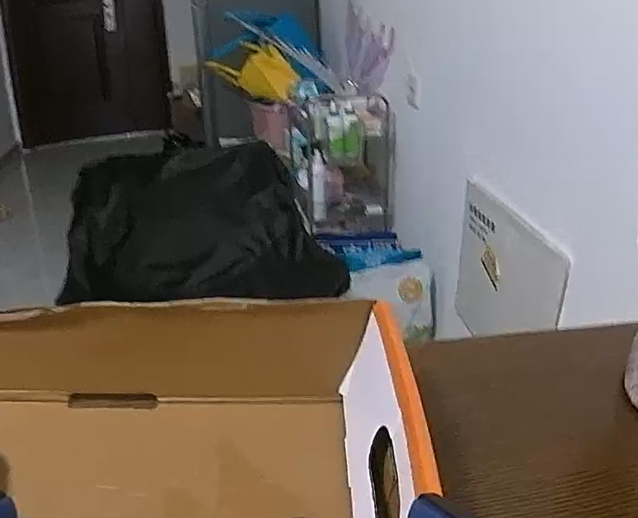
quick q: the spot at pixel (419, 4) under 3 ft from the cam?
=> no
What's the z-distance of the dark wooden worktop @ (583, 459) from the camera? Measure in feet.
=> Looks like 1 ft.
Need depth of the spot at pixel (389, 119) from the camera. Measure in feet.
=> Estimated at 6 ft.
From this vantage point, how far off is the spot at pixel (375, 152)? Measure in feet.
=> Looks like 6 ft.
